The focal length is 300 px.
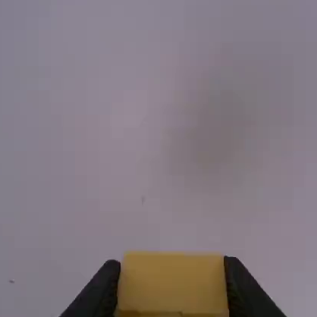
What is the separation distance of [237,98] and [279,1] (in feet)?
0.194

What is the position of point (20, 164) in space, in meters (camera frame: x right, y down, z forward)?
(-0.098, 0.004, 0.216)

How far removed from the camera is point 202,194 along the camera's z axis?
7.91 inches

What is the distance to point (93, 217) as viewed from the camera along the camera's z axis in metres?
0.217

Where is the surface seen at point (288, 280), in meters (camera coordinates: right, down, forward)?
(0.093, 0.088, 0.205)

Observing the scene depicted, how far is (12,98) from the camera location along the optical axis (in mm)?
207

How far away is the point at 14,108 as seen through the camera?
0.682ft

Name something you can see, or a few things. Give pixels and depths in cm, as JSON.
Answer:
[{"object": "yellow block", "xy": [172, 283], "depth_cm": 8.1}]

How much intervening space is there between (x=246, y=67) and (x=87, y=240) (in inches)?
6.40

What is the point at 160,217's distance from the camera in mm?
209

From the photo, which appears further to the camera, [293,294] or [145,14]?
[293,294]

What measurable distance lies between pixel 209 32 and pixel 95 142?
101mm

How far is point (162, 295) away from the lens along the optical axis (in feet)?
0.259

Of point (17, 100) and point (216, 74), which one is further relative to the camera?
point (17, 100)

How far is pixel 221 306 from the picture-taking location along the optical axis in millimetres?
77

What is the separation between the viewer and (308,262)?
200mm

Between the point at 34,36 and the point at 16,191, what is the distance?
0.108 m
